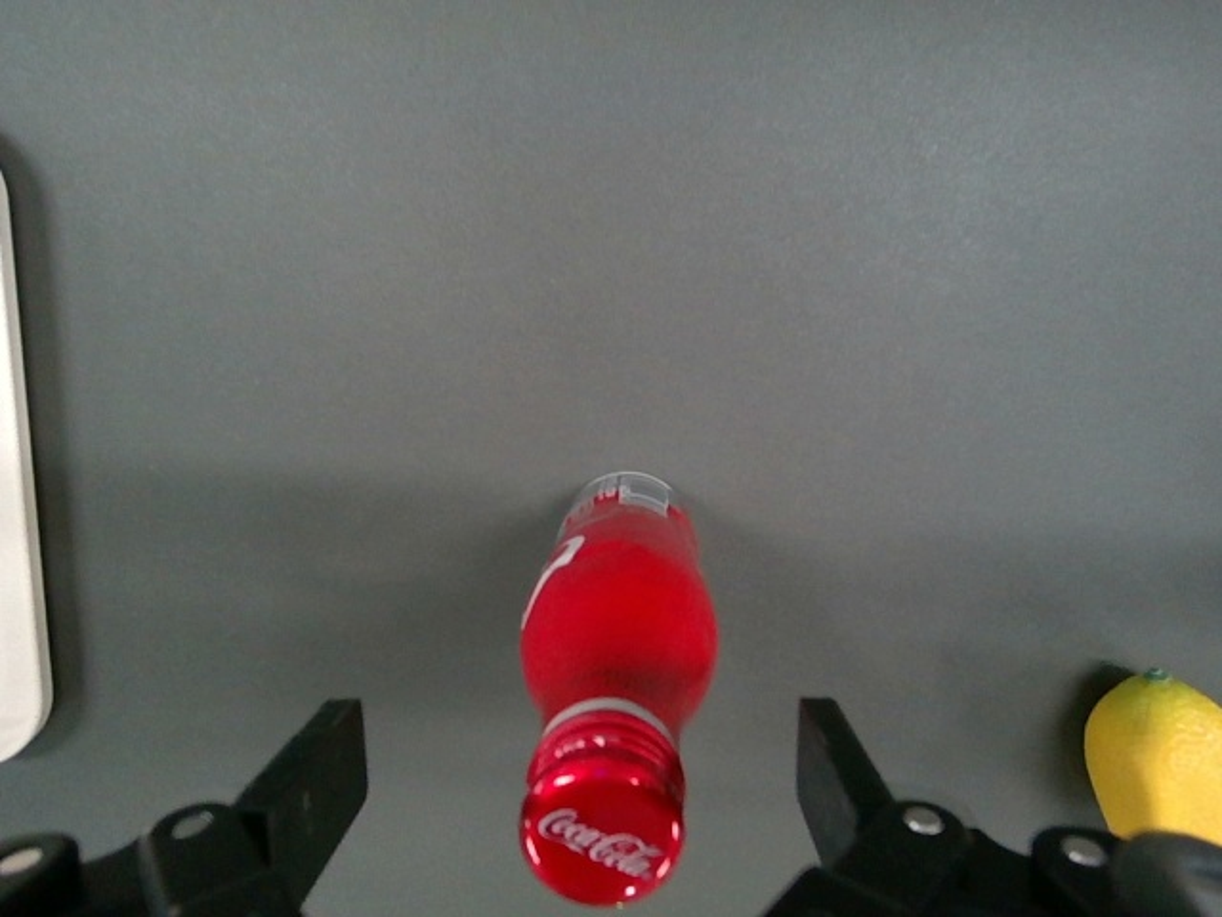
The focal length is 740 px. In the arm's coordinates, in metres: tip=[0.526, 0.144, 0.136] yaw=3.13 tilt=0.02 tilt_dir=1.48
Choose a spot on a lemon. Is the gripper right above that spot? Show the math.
Lemon: pixel (1159, 757)
Where the gripper would land: (573, 712)
Gap right in the picture ≈ 0.201 m
Gap up in the picture ≈ -0.074 m
Picture right, in the arm's axes = (cos(yaw), sin(yaw)) = (cos(3.13), sin(3.13)) = (-1.000, 0.012)
Picture up, in the arm's axes = (-sin(yaw), cos(yaw)) = (-0.012, -1.000)
Move = gap right · picture right + gap up · picture up = 0.201 · (-1.000, 0.012) + (-0.074) · (-0.012, -1.000) = (-0.200, 0.076) m
New position = tip + move = (0.526, 0.144) + (-0.200, 0.076) = (0.326, 0.220) m
Distance to move = √((-0.200)² + 0.076²) = 0.214 m
Lined up (within 0.02 m)? 0.214 ≥ 0.02, so no
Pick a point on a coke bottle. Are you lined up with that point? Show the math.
Coke bottle: pixel (615, 650)
Where the gripper would land: (573, 712)
Gap right in the picture ≈ 0.010 m
Gap up in the picture ≈ 0.013 m
Picture right, in the arm's axes = (cos(yaw), sin(yaw)) = (cos(3.13), sin(3.13)) = (-1.000, 0.012)
Picture up, in the arm's axes = (-sin(yaw), cos(yaw)) = (-0.012, -1.000)
Move = gap right · picture right + gap up · picture up = 0.010 · (-1.000, 0.012) + 0.013 · (-0.012, -1.000) = (-0.010, -0.013) m
New position = tip + move = (0.526, 0.144) + (-0.010, -0.013) = (0.516, 0.131) m
Distance to move = √((-0.010)² + (-0.013)²) = 0.016 m
Lined up (within 0.02 m)? 0.016 < 0.02, so yes
